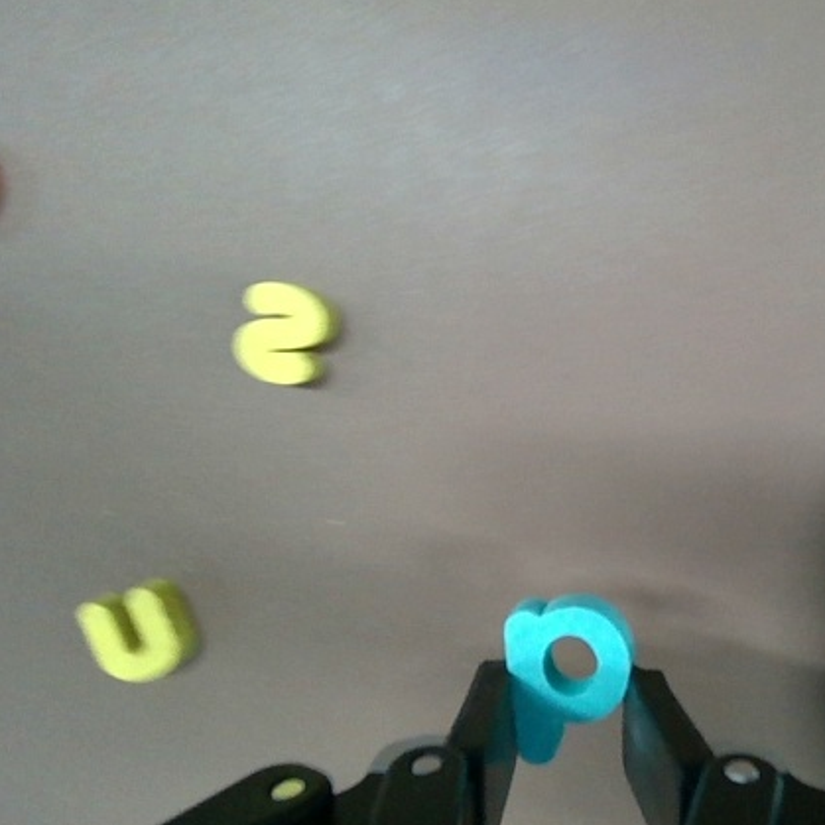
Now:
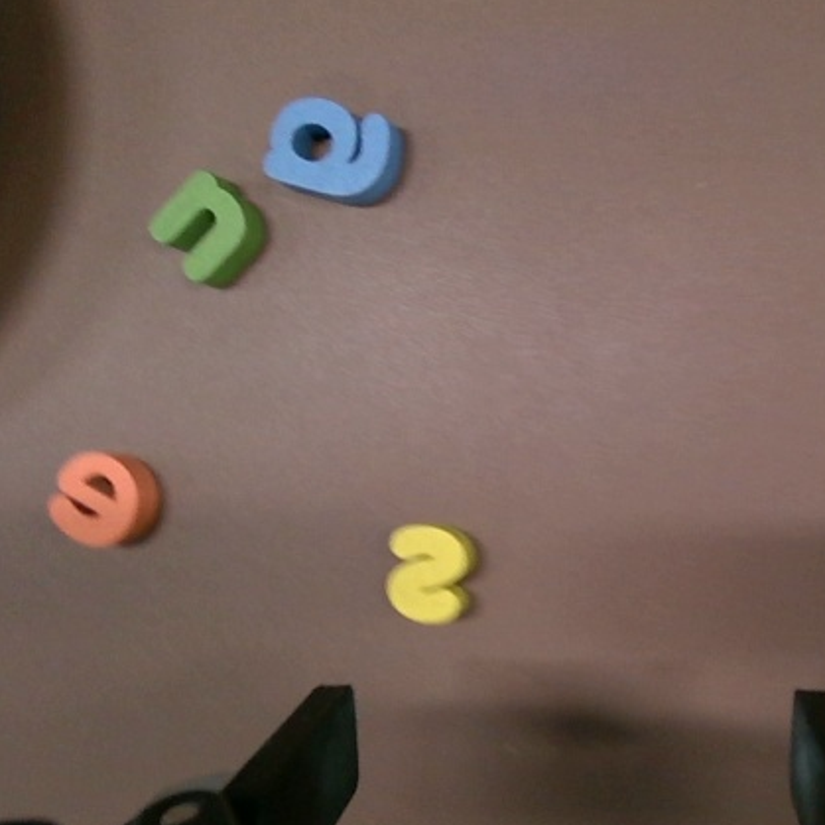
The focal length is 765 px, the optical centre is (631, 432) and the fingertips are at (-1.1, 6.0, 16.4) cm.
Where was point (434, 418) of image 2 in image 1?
[319, 174]
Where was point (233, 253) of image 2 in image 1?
out of view
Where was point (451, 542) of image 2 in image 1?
[313, 308]
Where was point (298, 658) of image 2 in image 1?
[127, 390]
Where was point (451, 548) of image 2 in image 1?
[312, 314]
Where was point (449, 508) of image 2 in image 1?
[318, 275]
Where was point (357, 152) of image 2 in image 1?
out of view
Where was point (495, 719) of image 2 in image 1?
[323, 492]
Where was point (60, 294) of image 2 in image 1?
out of view
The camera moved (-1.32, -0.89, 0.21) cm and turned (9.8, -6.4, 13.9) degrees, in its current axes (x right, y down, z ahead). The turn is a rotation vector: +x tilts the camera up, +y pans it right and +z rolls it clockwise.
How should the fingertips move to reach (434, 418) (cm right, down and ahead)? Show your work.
In image 1: (319, 174)
Lens distortion: small
Without the rotation = (319, 174) rotated by (-9.8, 6.4, -13.9) degrees = (389, 385)
Disparity in x = 389 − 434 = -45 px
Pixels from centre = 389 − 631 = -242 px
Depth = (focal length × move right − pixels from centre × move ahead) / disparity = (765 × (-1.32) − (-242) × 0.21) / (-45) = (-1009.8 − (-50.82)) / (-45) = -958.98 / (-45) = 21.3 cm
Right of the camera = (x − centre x) × depth / focal length = (434 − 631) × 21.3 / 765 = -5.5 cm
Down from the camera = (y − centre y) × depth / focal length = (418 − 432) × 21.3 / 765 = -0.4 cm
From the fingertips = (right, down, depth) − fingertips = (-5.5, -0.4, 21.3) − (-1.1, 6.0, 16.4) = (-4.4, -6.4, 4.9) cm
Between the fingers? no
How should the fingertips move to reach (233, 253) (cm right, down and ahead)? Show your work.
In image 1: out of view, so can't triangulate
Estimated depth ≈ 20.3 cm
Right of the camera = (x − centre x) × depth / focal length = (233 − 631) × 20.3 / 765 = -10.6 cm
Down from the camera = (y − centre y) × depth / focal length = (253 − 432) × 20.3 / 765 = -4.7 cm
From the fingertips = (right, down, depth) − fingertips = (-10.6, -4.7, 20.3) − (-1.1, 6.0, 16.4) = (-9.5, -10.7, 3.9) cm
Between the fingers? no
